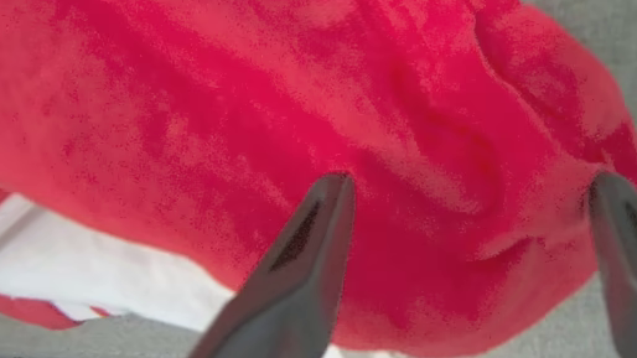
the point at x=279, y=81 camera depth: 5.0 in
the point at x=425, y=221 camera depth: 4.9 in
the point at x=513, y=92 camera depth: 4.4 in
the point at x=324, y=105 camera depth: 4.9 in
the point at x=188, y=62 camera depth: 5.2 in
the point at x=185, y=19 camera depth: 5.0 in
